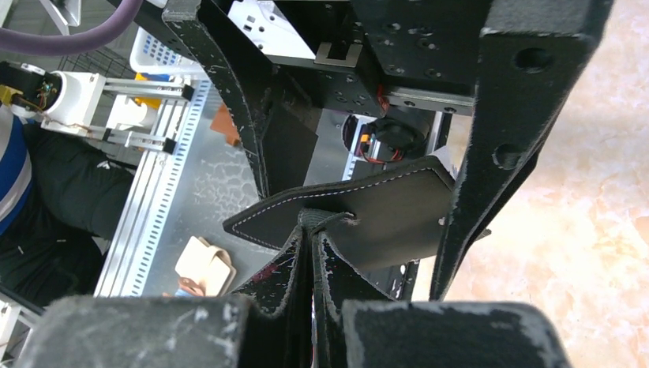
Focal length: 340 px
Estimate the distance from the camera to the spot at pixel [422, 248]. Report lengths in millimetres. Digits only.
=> 179
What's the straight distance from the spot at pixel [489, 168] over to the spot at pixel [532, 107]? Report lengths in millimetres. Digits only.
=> 25
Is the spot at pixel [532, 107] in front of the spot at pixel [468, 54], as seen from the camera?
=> Yep.
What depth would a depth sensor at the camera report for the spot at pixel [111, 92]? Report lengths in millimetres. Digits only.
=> 806
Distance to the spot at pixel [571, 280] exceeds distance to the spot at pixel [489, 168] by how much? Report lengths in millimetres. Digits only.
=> 314
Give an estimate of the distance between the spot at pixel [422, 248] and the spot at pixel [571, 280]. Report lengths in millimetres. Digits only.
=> 351
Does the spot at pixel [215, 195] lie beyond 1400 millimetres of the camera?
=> Nope.
